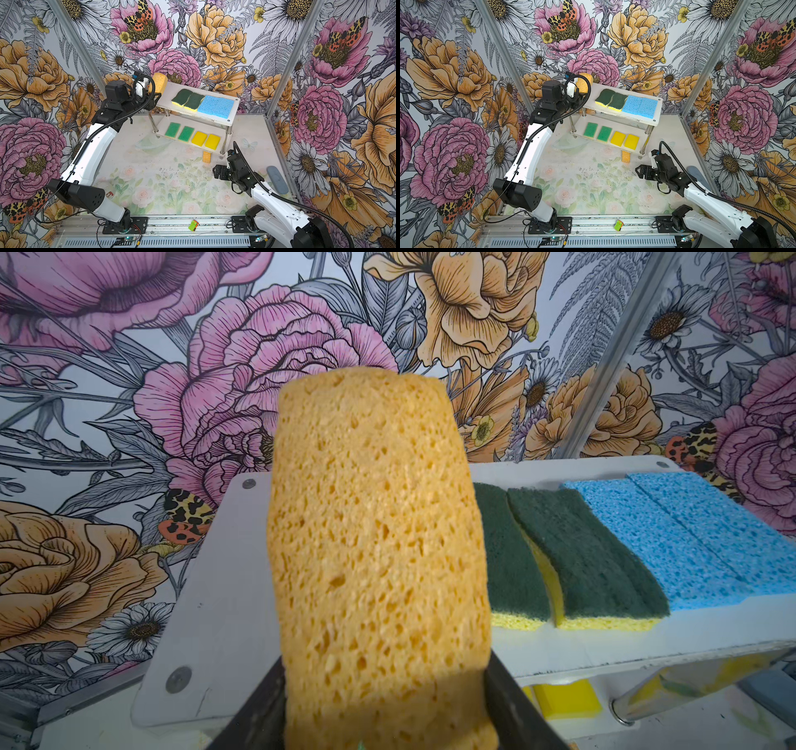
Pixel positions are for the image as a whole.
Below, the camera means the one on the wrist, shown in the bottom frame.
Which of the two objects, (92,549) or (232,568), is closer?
(232,568)

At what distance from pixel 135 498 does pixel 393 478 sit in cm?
41.5

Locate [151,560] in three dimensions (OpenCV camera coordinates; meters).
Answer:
(-0.337, 0.090, 0.398)

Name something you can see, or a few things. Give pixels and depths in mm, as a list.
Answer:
- orange sponge [374,532]: 67 mm

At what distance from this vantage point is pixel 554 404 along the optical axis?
65.8cm

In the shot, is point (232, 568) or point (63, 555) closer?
point (232, 568)

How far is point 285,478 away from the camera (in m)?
0.07

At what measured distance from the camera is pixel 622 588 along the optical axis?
0.18 m

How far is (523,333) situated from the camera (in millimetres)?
492

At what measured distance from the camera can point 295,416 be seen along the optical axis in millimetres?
78

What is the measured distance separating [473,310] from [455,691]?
18.97 inches

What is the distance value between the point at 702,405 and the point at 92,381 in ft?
3.09

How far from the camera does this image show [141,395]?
0.29 meters

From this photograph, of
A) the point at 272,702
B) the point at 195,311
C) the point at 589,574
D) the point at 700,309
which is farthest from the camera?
the point at 700,309

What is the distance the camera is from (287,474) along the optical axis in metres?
0.07

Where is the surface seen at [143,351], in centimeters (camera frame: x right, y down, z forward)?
(-24.1, -13.0, 27.5)

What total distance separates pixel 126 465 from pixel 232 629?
0.27 meters

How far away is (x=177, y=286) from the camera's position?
262 millimetres
